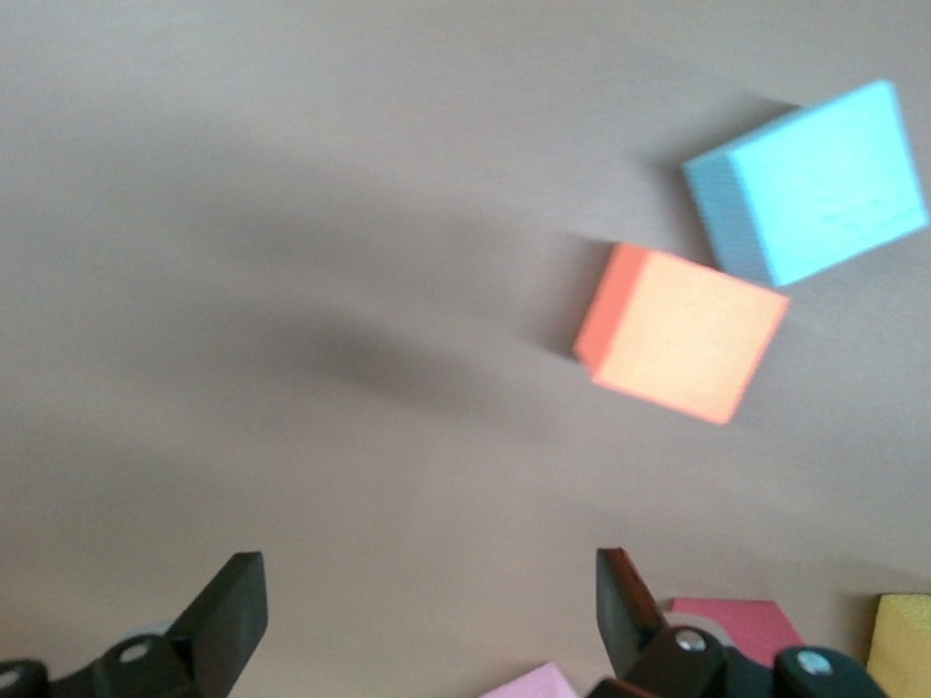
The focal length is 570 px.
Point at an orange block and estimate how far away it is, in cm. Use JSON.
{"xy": [677, 333], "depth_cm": 23.4}
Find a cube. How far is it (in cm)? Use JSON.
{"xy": [899, 653], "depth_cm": 30.8}
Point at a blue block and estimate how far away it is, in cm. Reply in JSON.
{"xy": [812, 189], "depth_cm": 22.0}
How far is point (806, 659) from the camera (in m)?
0.09
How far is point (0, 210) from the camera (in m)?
0.30
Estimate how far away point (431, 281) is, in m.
0.29
